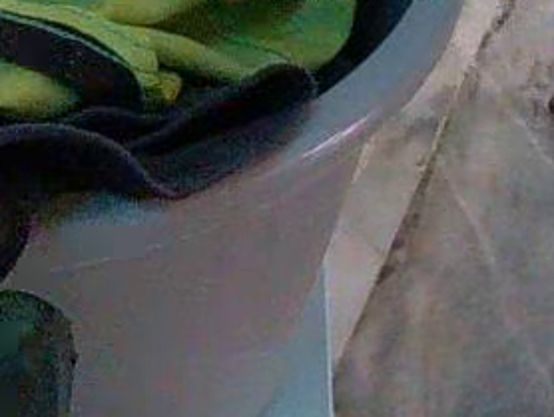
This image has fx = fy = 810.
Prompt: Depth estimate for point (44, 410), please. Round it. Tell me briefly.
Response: Approximately 9 centimetres.

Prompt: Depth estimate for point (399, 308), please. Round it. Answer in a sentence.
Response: Point (399, 308) sits about 87 centimetres away.

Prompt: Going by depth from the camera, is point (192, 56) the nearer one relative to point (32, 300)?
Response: No.

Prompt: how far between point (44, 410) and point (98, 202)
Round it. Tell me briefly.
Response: Looks like 9 centimetres.

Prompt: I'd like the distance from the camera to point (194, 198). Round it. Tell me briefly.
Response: Around 18 centimetres.

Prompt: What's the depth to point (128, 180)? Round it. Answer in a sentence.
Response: That's 17 centimetres.

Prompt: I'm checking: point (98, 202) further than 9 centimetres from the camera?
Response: Yes.

